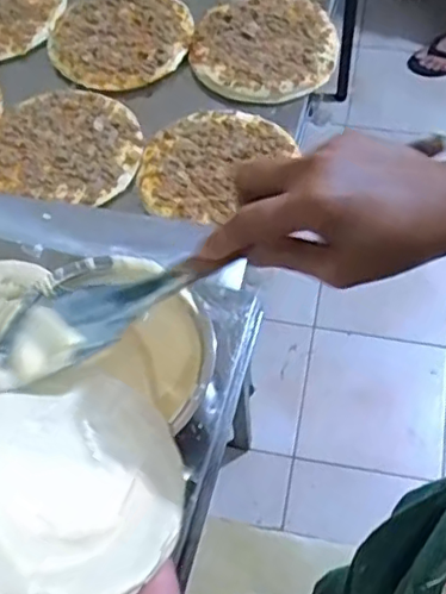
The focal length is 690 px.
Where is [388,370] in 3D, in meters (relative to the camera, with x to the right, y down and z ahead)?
(0.367, 0.164, 1.516)

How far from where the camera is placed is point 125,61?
976mm

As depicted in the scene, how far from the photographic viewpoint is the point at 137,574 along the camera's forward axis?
1.291 ft

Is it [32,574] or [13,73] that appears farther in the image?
[13,73]

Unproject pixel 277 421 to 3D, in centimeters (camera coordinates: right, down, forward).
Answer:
(11.6, 26.8, 146.7)

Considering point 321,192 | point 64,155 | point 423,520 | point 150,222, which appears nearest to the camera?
point 321,192

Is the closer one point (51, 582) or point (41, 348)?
point (51, 582)

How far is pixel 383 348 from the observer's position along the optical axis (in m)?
1.54

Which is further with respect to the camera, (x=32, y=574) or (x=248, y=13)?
(x=248, y=13)

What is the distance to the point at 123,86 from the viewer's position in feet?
3.18

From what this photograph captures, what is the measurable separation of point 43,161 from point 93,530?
0.62 m

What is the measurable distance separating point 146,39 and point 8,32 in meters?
0.22

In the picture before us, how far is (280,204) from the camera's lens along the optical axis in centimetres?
36.0

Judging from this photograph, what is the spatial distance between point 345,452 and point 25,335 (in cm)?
112.1

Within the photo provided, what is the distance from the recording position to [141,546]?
398 mm

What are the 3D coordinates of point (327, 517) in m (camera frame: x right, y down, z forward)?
(0.214, 0.452, 1.399)

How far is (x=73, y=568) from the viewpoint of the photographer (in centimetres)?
37.8

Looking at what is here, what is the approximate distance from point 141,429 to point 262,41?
707 millimetres

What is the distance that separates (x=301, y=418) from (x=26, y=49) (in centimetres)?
89.7

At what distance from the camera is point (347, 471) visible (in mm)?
1429

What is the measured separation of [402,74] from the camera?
1969 mm

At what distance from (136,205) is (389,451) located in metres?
0.85

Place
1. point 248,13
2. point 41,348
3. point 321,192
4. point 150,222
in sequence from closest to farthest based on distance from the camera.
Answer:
point 321,192 → point 41,348 → point 150,222 → point 248,13
